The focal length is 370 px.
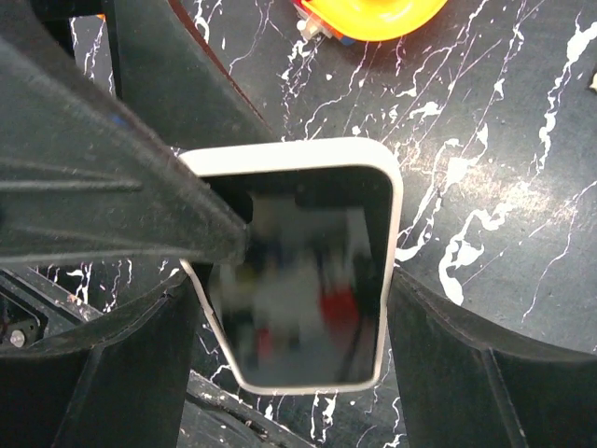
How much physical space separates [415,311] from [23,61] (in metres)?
0.112

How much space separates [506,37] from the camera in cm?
24.8

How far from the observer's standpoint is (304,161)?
0.100 meters

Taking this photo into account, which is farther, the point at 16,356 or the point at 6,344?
the point at 6,344

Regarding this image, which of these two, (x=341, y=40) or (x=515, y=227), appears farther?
(x=341, y=40)

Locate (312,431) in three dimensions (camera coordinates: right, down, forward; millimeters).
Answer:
(12, 173, 308)

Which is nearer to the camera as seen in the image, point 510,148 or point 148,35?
point 148,35

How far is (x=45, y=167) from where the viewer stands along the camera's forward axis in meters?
0.085

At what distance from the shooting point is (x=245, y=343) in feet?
0.521

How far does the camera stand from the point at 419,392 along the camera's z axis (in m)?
0.105

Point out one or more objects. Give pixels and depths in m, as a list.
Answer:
- dark screen (298,280): 0.133 m

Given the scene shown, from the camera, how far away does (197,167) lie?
105 mm

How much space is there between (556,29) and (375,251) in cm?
23.2

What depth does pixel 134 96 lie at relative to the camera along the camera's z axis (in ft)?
0.496

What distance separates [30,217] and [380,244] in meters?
0.100

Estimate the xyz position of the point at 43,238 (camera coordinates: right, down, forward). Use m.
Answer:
(-0.068, 0.003, 0.097)

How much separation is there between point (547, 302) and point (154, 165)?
26.8 centimetres

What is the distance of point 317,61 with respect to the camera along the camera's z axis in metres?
0.291
